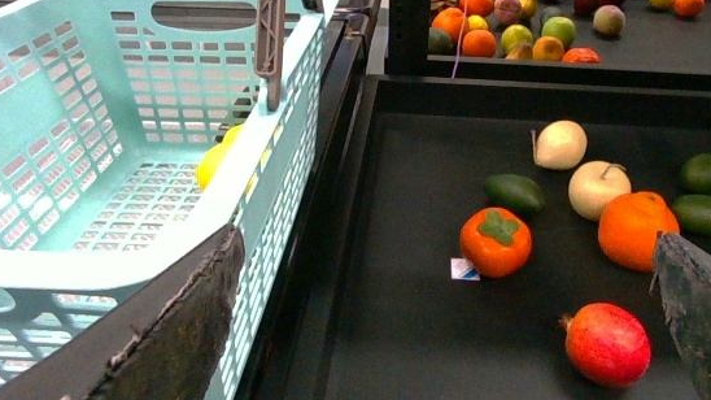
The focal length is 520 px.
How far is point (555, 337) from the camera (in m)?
0.569
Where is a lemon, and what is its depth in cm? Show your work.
Position in the image: (201, 169)
Edge pixels: (197, 183), (221, 143)
Apparent size = √((221 - 197)² + (183 - 143)²) = 47 px
Real size ≈ 4.1 cm
Depth = focal length × real size / apparent size = 520 × 4.1 / 47 = 45.4 cm
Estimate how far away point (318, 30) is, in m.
0.380
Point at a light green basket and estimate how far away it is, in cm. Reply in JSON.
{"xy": [109, 101], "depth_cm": 52.4}
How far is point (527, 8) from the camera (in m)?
1.423
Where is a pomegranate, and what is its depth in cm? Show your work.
Position in the image: (607, 344)
Edge pixels: (571, 361), (644, 329)
Apparent size = √((644 - 571)² + (361 - 329)²) = 80 px
Real size ≈ 7.6 cm
Depth = focal length × real size / apparent size = 520 × 7.6 / 80 = 49.4 cm
